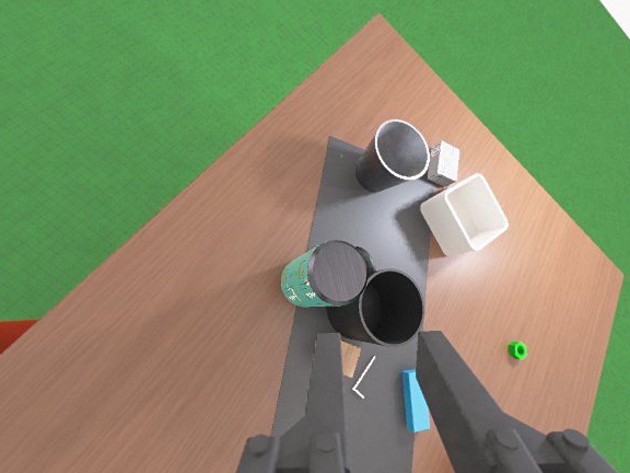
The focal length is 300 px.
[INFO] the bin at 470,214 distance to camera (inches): 21.0
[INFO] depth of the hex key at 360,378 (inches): 15.8
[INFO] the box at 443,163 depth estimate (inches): 20.0
